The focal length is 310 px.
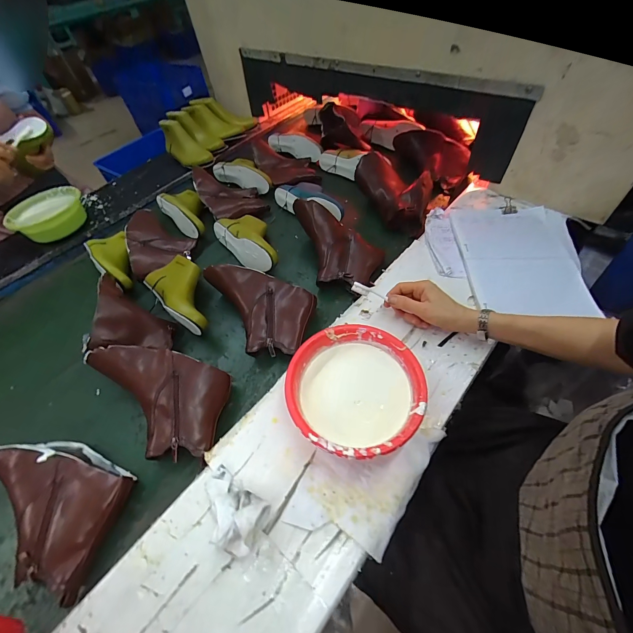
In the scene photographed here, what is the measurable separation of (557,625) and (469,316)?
375 mm

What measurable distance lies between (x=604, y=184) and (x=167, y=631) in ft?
3.244

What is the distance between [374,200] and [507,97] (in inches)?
13.17

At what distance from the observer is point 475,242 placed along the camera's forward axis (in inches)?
26.31

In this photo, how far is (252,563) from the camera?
38.9 cm

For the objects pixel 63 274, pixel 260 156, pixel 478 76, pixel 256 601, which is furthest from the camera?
pixel 260 156

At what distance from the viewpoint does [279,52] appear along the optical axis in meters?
0.922

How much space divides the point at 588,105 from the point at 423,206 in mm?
326

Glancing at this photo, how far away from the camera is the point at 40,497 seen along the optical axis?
17.70 inches

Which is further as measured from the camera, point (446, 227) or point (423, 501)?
point (446, 227)

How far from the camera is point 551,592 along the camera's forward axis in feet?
0.720

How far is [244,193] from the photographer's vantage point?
0.869m

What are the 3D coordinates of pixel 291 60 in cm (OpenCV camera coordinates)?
(-7.7, -77.7, 93.1)

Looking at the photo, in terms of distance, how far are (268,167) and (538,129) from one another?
0.693 m

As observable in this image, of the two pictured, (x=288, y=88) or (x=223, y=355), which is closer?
(x=223, y=355)

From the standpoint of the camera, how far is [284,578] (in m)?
0.380

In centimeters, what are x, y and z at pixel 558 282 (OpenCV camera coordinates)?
(46.5, -6.6, 60.7)

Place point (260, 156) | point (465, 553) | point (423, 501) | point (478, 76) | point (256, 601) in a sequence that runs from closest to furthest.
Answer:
1. point (256, 601)
2. point (465, 553)
3. point (423, 501)
4. point (478, 76)
5. point (260, 156)

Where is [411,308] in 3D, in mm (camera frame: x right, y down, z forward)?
(163, -14, 538)

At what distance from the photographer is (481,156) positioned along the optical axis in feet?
2.565

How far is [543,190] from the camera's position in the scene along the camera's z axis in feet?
2.294

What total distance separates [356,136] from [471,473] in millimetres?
950
